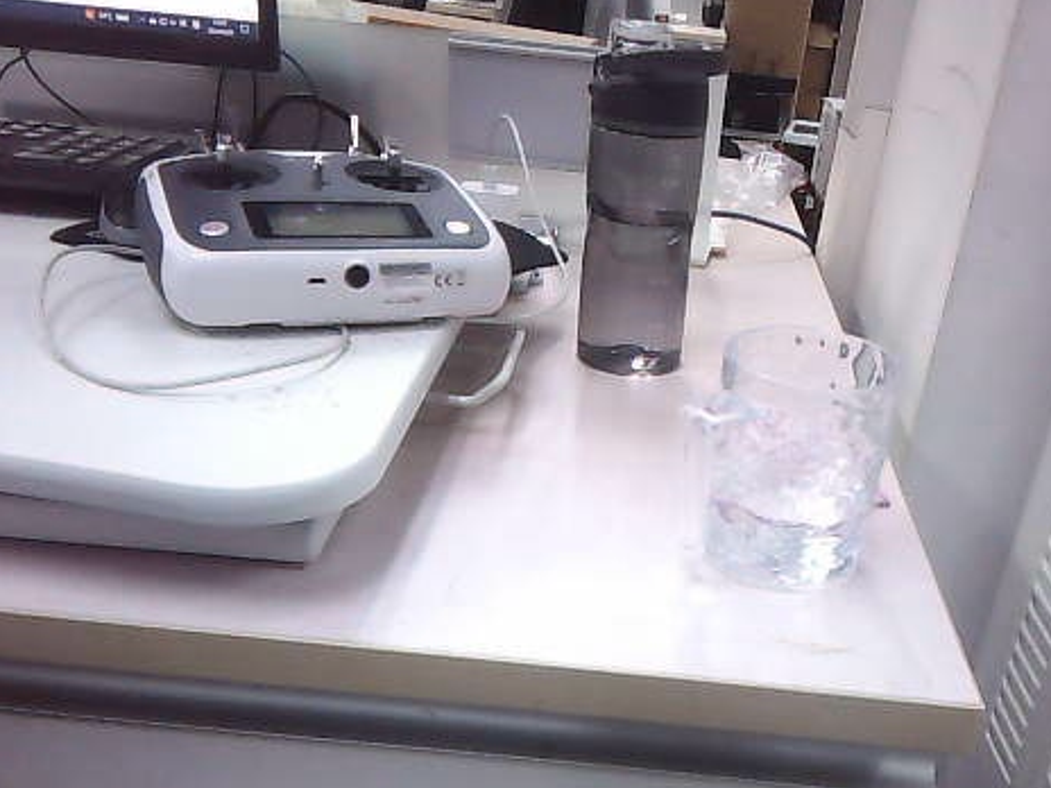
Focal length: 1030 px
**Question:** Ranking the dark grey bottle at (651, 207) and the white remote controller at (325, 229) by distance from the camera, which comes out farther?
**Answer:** The dark grey bottle

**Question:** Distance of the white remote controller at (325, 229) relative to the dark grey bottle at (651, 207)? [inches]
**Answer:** Around 8.0 inches

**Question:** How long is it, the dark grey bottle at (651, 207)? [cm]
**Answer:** Around 19.2 centimetres

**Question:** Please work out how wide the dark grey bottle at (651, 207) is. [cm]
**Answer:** Around 6.8 centimetres

